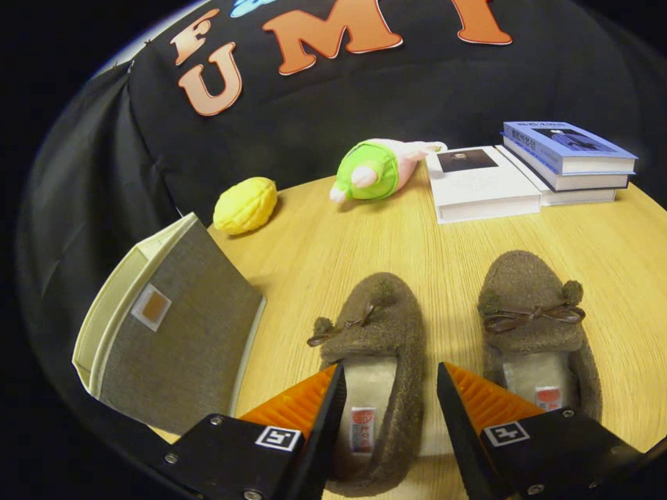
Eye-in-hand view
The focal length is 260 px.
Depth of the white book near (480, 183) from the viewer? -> 33.1 cm.
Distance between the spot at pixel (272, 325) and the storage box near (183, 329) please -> 13.3 cm.
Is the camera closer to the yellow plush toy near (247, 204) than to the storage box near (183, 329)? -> No.
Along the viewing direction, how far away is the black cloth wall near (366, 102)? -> 60.2 cm.
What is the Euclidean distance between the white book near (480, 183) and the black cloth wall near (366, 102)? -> 46.9 cm.
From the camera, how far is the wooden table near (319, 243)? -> 43.7 cm.
